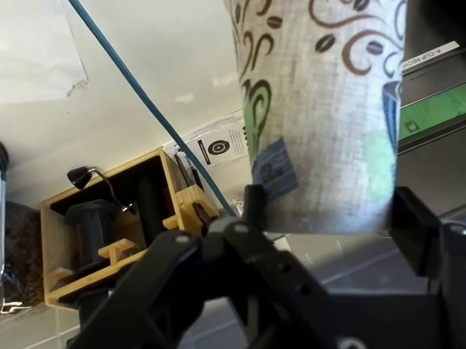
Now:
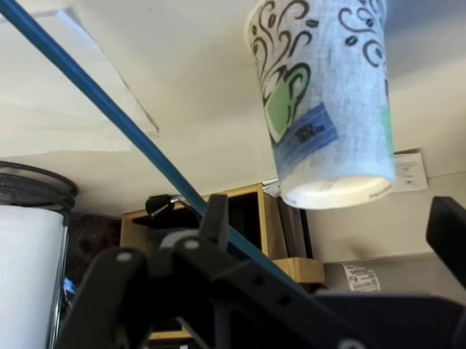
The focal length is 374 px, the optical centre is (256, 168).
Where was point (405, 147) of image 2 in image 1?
hidden
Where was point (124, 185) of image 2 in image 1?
[50, 153]
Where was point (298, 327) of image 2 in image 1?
on the gripper
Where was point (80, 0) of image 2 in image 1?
out of view
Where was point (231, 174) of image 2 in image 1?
[138, 135]
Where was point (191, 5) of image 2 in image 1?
out of view
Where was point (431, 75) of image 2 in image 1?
hidden
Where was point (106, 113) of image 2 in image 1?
[79, 14]
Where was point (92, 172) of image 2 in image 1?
[27, 133]
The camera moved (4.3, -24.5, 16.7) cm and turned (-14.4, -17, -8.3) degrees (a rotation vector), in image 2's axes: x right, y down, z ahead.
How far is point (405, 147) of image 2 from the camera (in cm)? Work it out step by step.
In image 1: hidden, so can't triangulate
Estimated depth ~ 43.9 cm
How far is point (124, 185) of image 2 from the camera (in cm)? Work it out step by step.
In image 1: (50, 153)
Lens distortion: small
Without the rotation = (50, 153) rotated by (14.4, 17, 8.3) degrees = (182, 42)
Shift in y = 42 - 185 = -143 px
Pixels from centre = 42 - 168 = -126 px
Depth = (focal length * move down - pixels from centre * move ahead) / shift = (374 * (-24.5) - (-126) * 16.7) / (-143) = (-9163 - (-2104.2)) / (-143) = -7058.8 / (-143) = 49.4 cm
